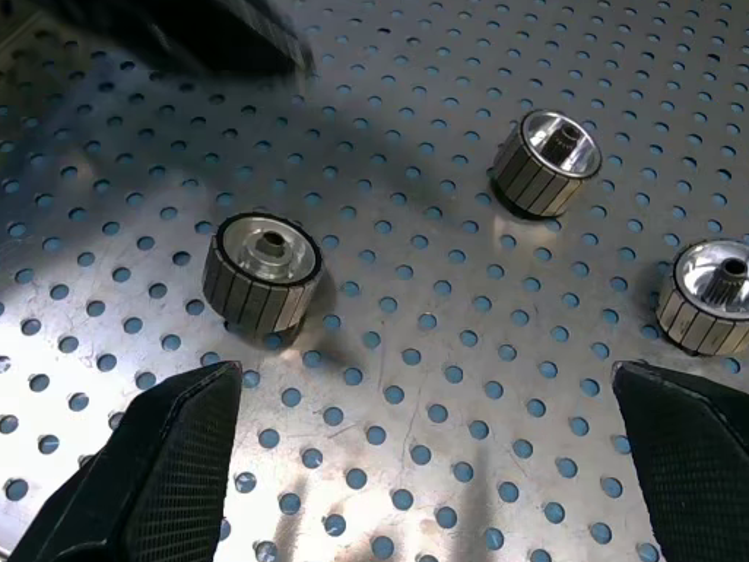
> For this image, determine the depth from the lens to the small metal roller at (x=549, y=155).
~21.6 cm
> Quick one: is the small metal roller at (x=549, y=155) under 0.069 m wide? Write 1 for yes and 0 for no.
1
